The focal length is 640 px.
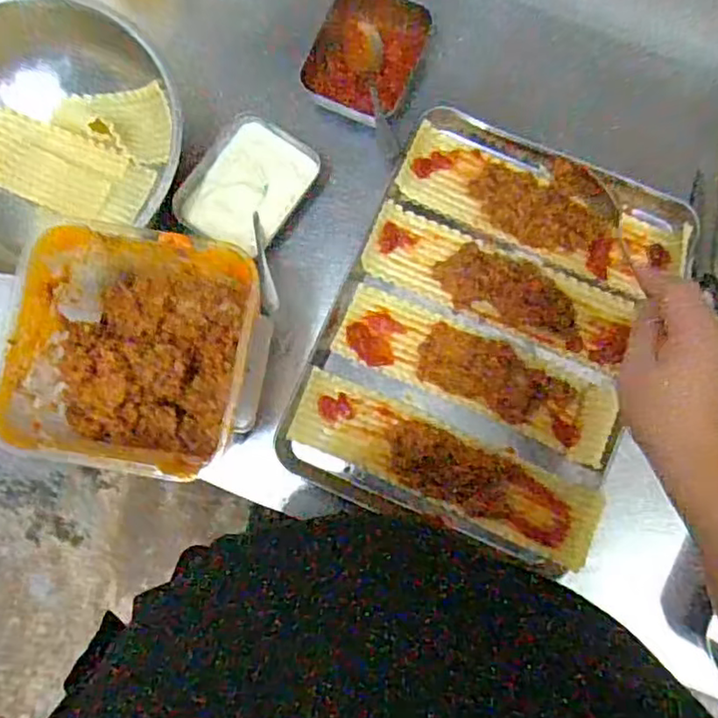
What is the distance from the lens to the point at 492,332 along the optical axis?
65.1 centimetres

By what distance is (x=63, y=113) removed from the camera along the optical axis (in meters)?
0.64

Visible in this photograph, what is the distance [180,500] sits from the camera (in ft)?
4.54

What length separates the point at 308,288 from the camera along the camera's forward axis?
2.113 ft

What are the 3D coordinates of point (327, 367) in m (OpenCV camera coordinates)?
(-0.032, 0.008, 0.639)

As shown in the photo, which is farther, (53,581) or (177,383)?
(53,581)

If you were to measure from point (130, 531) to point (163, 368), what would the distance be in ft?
3.16

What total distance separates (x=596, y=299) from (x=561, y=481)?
183 mm

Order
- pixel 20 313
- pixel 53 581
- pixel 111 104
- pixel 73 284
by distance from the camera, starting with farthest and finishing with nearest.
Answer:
pixel 53 581 → pixel 111 104 → pixel 73 284 → pixel 20 313

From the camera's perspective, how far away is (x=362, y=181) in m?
0.64

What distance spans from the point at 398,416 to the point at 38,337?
1.078 feet

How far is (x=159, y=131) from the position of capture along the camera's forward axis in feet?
2.08

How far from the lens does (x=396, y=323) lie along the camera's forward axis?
2.112 feet

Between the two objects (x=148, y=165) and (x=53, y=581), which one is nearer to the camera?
(x=148, y=165)

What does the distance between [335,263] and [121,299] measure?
20.5 centimetres

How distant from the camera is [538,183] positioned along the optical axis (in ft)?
2.11

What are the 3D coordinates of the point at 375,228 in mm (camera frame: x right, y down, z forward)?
(16, -131, 643)

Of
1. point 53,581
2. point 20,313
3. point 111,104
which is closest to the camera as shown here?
point 20,313

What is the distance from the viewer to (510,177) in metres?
0.65

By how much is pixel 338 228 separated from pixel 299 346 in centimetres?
12.4

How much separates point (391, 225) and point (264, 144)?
0.486ft

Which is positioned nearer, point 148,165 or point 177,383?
point 177,383

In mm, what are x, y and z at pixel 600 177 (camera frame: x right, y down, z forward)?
(241, -182, 642)
